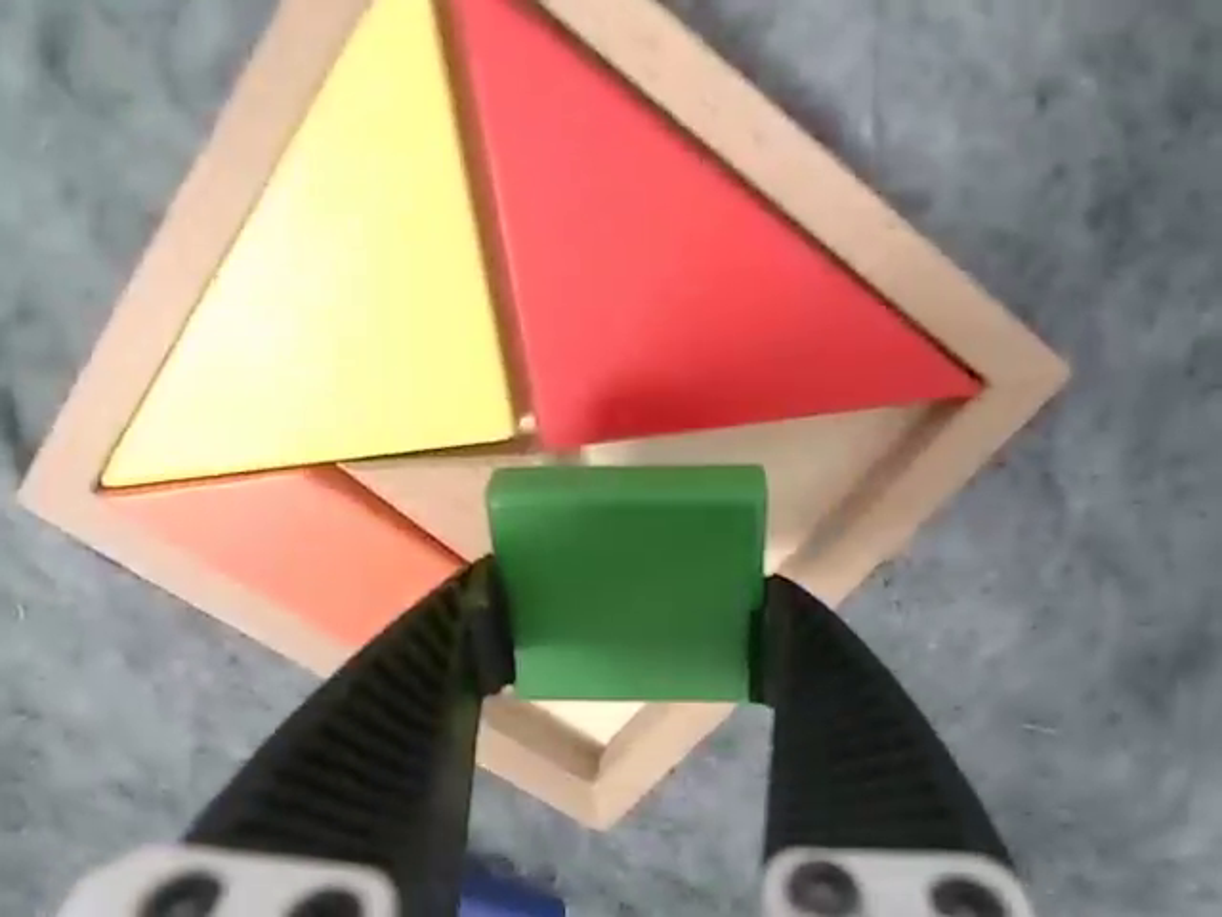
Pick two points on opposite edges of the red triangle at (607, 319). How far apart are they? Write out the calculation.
Real size ~ 4.6 cm
Edge pixels: (533, 407), (731, 174)
Apparent size = sqrt((731 - 533)**2 + (407 - 174)**2) = 306 px
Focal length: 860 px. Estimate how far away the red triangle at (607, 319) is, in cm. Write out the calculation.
Depth = focal length * real size / apparent size = 860 * 4.6 / 306 = 12.9 cm
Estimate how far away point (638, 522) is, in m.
0.12
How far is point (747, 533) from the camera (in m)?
0.12
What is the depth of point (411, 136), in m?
0.12
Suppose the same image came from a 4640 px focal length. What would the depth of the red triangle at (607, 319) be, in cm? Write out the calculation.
Depth = focal length * real size / apparent size = 4640 * 4.6 / 306 = 69.8 cm
